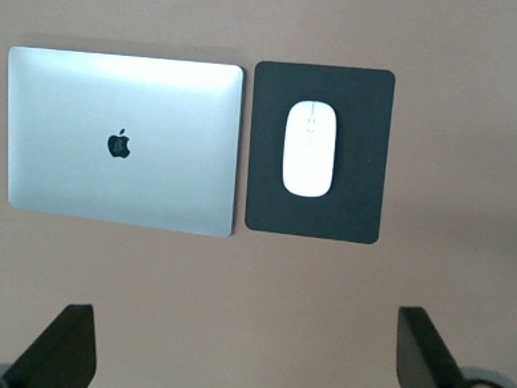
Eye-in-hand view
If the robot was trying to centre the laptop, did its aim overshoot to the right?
yes

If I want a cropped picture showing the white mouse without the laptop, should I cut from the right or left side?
left

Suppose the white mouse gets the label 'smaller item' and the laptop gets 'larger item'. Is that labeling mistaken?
no

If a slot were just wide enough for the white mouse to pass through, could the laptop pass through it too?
no

